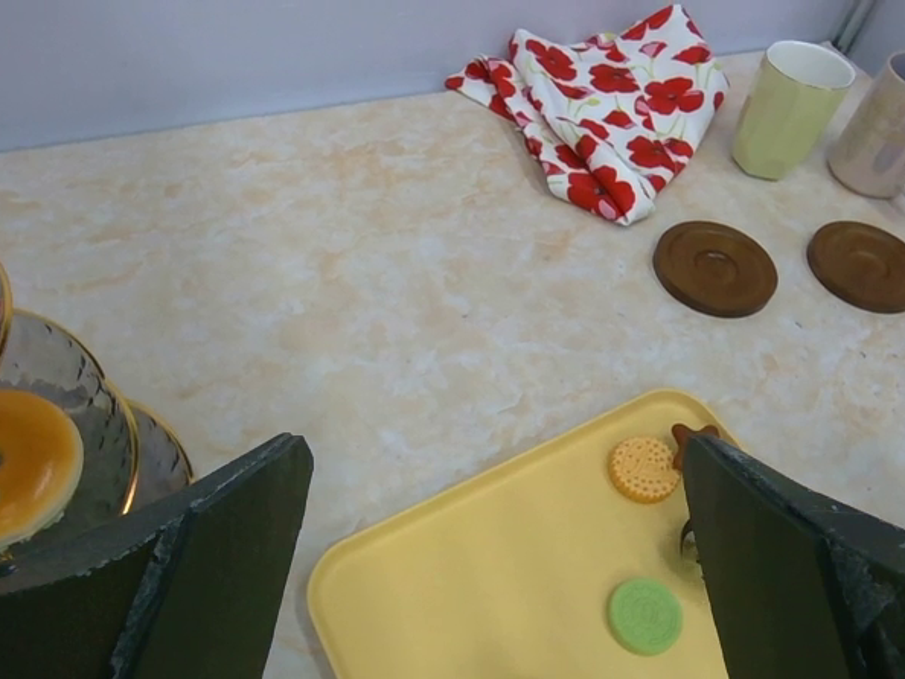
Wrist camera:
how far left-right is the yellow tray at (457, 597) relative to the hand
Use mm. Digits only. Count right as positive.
-21
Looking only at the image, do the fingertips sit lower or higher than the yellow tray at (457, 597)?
higher
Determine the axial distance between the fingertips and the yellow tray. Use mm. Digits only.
66
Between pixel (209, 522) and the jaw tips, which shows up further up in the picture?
the jaw tips
